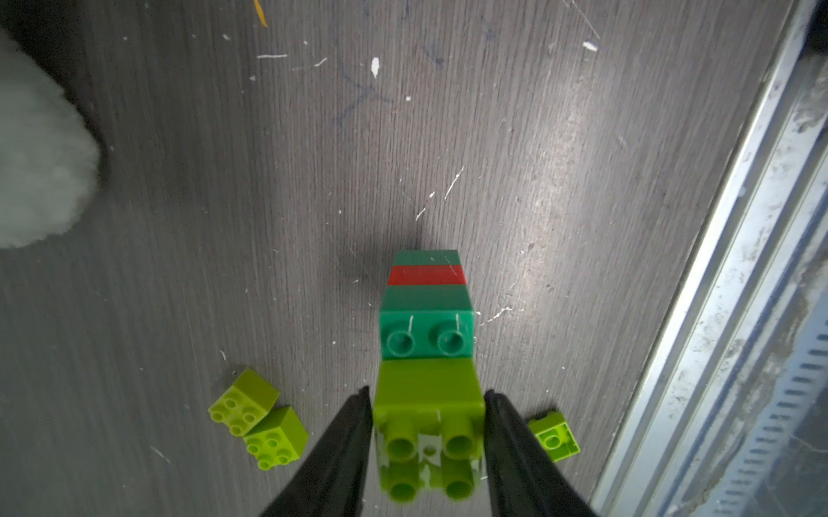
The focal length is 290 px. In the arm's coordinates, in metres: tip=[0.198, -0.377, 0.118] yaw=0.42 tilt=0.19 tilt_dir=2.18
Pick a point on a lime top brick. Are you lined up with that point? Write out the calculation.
Lime top brick: pixel (425, 429)
Where the gripper would land: (422, 412)
Error right in the picture ≈ 0.002 m
Error up in the picture ≈ 0.007 m, after correcting for the viewing angle (in raw pixels, the point is below the landing spot)
Picture right, in the arm's axes = (cos(yaw), sin(yaw)) = (cos(0.42), sin(0.42)) = (0.913, 0.408)
Picture up, in the arm's axes = (-sin(yaw), cos(yaw)) = (-0.408, 0.913)
Move = error right * picture right + error up * picture up = 0.002 * (0.913, 0.408) + 0.007 * (-0.408, 0.913) = (-0.001, 0.007) m
Goal = tip + move = (0.198, -0.377) + (-0.001, 0.007) = (0.197, -0.370) m
Length of the move = sqrt((-0.001)^2 + 0.007^2) = 0.007 m
Lined up (within 0.02 m)? 0.007 < 0.02, so yes
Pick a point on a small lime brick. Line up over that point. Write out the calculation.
Small lime brick: pixel (553, 436)
Where the gripper would land: (422, 412)
Error right in the picture ≈ 0.095 m
Error up in the picture ≈ -0.115 m
Picture right, in the arm's axes = (cos(yaw), sin(yaw)) = (cos(0.42), sin(0.42)) = (0.913, 0.408)
Picture up, in the arm's axes = (-sin(yaw), cos(yaw)) = (-0.408, 0.913)
Move = error right * picture right + error up * picture up = 0.095 * (0.913, 0.408) + (-0.115) * (-0.408, 0.913) = (0.134, -0.066) m
Goal = tip + move = (0.198, -0.377) + (0.134, -0.066) = (0.332, -0.443) m
Length of the move = sqrt(0.134^2 + (-0.066)^2) = 0.149 m
Lined up before moving (within 0.02 m)? 0.149 >= 0.02, so no
